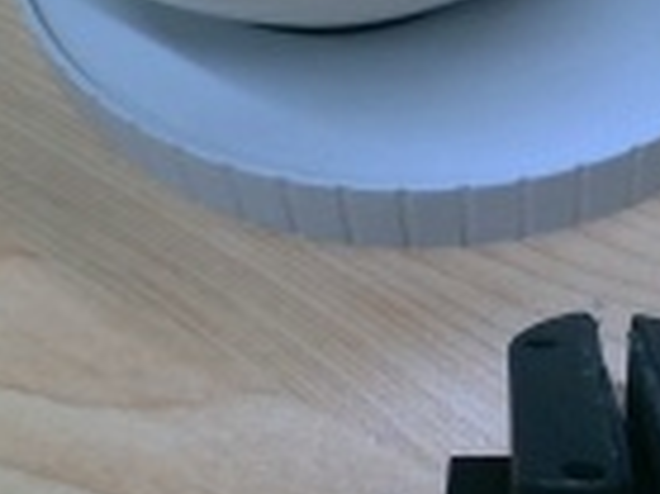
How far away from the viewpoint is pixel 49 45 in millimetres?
203

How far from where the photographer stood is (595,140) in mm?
174

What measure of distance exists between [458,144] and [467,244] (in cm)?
1.7

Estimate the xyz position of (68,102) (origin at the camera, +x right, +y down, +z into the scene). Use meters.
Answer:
(-0.047, -0.026, 0.210)

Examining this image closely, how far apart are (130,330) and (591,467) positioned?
0.381 ft

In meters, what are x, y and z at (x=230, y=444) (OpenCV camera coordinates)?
(-0.015, 0.031, 0.167)

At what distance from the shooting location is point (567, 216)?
178 millimetres

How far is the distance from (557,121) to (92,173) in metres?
0.086

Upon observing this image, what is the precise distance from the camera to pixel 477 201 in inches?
6.85

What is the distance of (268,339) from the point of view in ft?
0.580

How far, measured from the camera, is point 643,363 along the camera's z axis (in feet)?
0.320

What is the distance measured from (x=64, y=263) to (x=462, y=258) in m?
0.070

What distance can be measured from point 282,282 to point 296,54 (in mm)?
42

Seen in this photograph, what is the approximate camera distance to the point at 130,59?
20.0 cm

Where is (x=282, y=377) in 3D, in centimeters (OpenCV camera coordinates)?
(-0.7, 2.2, 17.2)

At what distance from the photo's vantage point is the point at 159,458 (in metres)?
0.167

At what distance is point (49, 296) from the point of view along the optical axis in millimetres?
189
